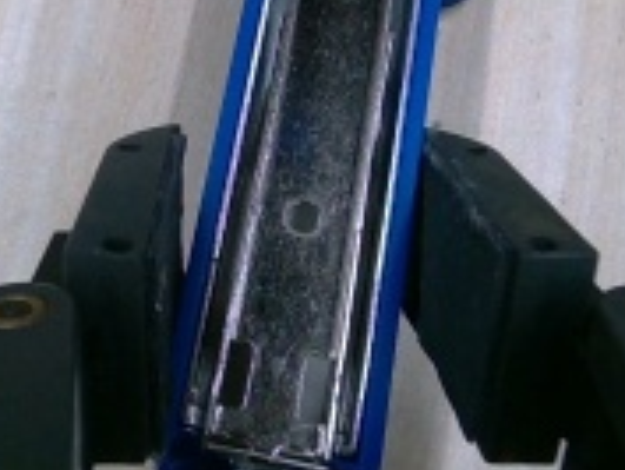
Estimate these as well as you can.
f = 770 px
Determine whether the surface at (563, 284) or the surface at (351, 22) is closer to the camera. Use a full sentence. Out of the surface at (563, 284) and the surface at (351, 22), closest to the camera is the surface at (563, 284).
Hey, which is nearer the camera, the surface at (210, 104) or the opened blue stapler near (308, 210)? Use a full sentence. Of the surface at (210, 104) and the opened blue stapler near (308, 210), the camera is closer to the opened blue stapler near (308, 210).
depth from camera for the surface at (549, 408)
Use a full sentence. The photo places the surface at (549, 408) at a depth of 7.6 cm.
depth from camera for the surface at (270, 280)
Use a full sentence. In this image, the depth of the surface at (270, 280) is roughly 8.3 cm.
